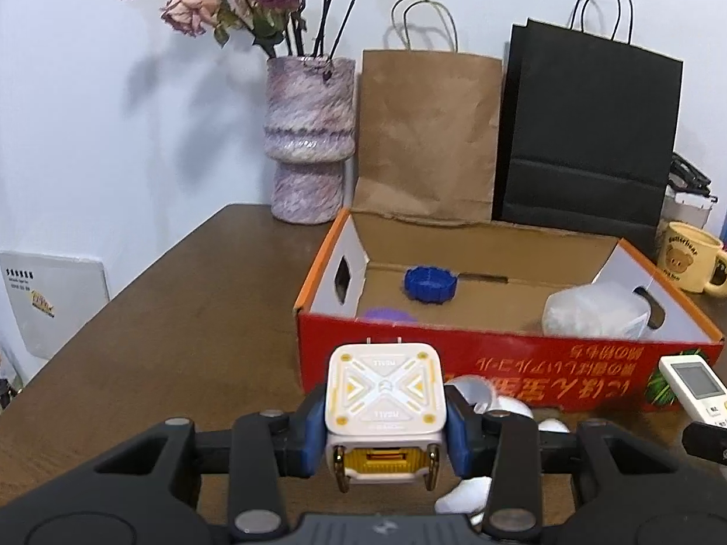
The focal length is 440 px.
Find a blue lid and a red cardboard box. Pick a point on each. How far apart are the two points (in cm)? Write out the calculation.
Blue lid: pixel (423, 283), depth ≈ 42.4 cm
Red cardboard box: pixel (507, 268), depth ≈ 48.5 cm
Offset across the image ≈ 10.4 cm
Depth offset = 48.5 - 42.4 = 6.1 cm
Distance = sqrt(offset across the image^2 + depth offset^2) = sqrt(10.4^2 + 6.1^2) = 12.1 cm
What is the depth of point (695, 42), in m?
0.52
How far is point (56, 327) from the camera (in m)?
0.88
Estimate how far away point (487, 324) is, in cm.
40.6
